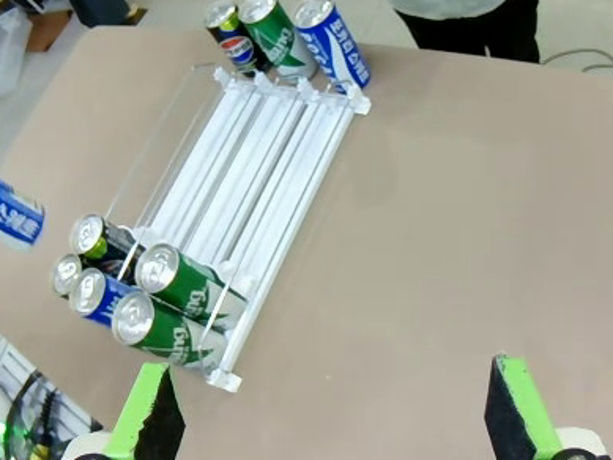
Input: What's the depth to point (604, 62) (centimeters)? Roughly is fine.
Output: 153 centimeters
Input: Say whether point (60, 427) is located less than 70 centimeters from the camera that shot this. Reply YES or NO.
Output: NO
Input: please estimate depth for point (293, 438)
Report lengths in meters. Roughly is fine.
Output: 0.56 meters
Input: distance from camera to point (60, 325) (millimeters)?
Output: 773 millimeters
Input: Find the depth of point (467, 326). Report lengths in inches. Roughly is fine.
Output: 21 inches
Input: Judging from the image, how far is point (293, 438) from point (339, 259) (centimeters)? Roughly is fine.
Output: 20 centimeters
